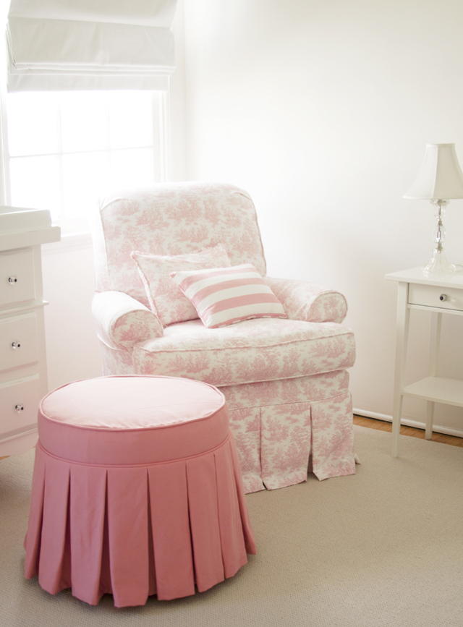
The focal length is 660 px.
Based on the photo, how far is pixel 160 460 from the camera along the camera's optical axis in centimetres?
154

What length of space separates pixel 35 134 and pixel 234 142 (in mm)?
941

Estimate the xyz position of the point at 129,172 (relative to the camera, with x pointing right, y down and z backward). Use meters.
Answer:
(-0.50, -0.70, -3.27)

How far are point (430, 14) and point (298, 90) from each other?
0.64m

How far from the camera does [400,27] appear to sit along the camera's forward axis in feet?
8.52

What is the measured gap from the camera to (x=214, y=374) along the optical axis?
2076 mm

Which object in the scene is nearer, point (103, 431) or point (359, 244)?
point (103, 431)

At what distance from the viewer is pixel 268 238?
3.18 m

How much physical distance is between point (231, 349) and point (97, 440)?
0.68 metres

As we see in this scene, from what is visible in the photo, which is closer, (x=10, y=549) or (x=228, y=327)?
(x=10, y=549)

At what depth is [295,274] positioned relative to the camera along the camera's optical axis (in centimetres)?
311

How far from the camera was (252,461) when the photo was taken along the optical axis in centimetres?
222

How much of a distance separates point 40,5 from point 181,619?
7.45ft

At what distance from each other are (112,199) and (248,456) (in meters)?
1.14

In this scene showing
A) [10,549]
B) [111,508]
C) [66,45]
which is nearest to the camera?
[111,508]

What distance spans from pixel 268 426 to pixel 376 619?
0.76 metres

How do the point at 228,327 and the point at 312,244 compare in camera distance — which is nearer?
the point at 228,327

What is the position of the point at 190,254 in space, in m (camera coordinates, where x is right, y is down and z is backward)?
(-0.16, -0.23, -2.60)

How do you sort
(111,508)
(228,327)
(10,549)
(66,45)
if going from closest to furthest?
(111,508) → (10,549) → (228,327) → (66,45)

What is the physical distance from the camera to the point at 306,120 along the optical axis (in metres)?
2.94

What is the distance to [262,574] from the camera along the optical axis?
1.74 meters

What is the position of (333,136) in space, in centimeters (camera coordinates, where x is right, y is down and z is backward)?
(44, -77, -287)

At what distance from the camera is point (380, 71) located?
8.80ft
